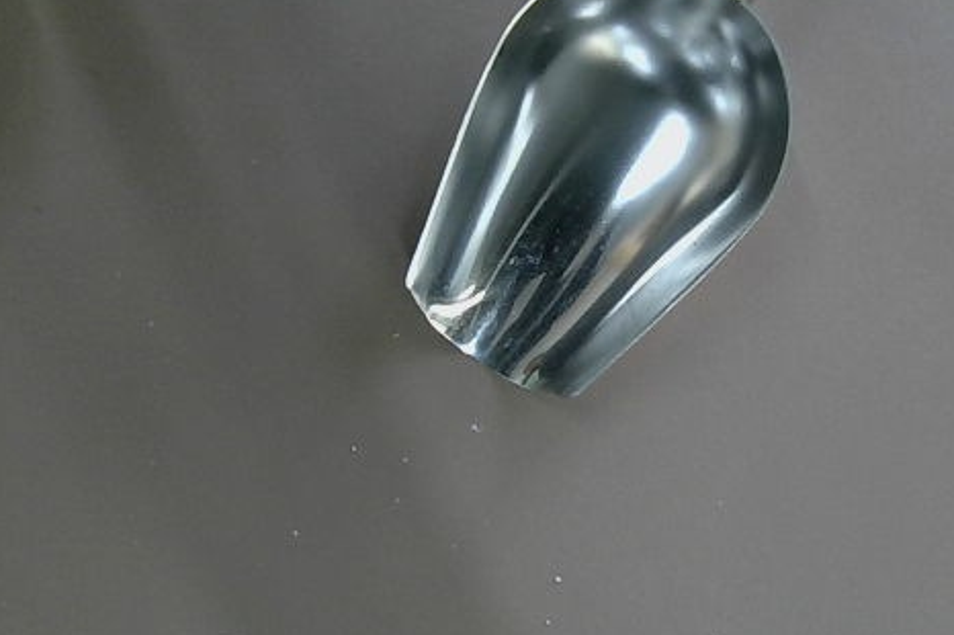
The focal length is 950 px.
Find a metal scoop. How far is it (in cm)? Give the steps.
Location: (602, 168)
Edge pixels: (501, 40), (784, 153)
Size in pixels = √((784 − 501)² + (153 − 40)²) = 305 px
Real size ≈ 9.4 cm
Depth = focal length × real size / size in pixels = 950 × 9.4 / 305 = 29.3 cm
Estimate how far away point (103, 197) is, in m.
0.330
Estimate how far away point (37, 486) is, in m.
0.338
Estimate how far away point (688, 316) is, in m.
0.337
